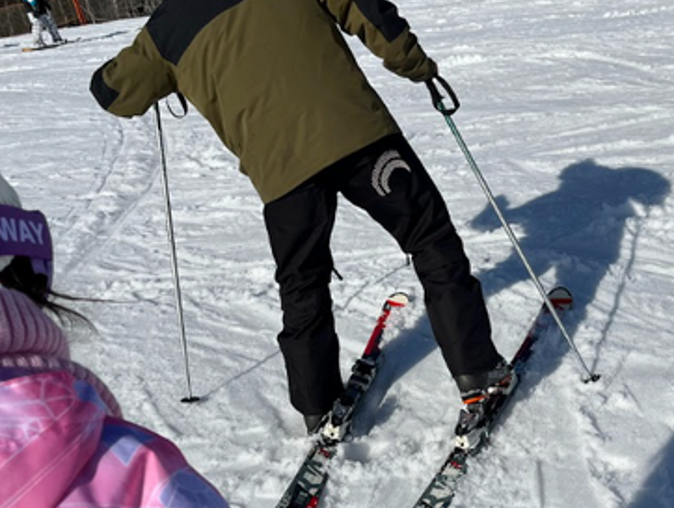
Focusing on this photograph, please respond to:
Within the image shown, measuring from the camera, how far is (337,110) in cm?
287

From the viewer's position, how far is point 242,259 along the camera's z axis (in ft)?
16.9

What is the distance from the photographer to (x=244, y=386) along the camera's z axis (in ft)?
12.0

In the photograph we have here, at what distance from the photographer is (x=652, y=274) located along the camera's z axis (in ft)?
13.1

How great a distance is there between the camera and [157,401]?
3627 millimetres

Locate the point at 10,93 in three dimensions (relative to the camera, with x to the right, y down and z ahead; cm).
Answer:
(-449, -220, 1255)

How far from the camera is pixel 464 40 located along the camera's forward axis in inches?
451

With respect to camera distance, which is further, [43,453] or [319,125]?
[319,125]

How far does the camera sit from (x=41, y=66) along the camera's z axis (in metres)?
15.2

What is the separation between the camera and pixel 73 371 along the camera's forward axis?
1148 mm

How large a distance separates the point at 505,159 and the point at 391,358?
3025 mm

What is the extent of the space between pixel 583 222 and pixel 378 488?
253cm

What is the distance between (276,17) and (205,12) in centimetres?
23

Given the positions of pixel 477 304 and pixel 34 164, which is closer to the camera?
pixel 477 304

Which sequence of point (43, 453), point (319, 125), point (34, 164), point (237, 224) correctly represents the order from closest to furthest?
point (43, 453), point (319, 125), point (237, 224), point (34, 164)

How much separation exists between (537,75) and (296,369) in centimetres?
654

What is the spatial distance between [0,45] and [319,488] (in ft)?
66.8

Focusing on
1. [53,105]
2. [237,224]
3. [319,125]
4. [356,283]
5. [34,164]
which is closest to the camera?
[319,125]

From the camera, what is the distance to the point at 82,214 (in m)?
6.59

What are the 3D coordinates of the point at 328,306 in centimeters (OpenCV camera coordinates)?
(-3, 19, 309)

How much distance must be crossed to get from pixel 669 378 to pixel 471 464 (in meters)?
0.88

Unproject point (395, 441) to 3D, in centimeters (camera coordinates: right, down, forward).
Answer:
(22, 69, 310)

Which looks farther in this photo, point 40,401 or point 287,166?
point 287,166
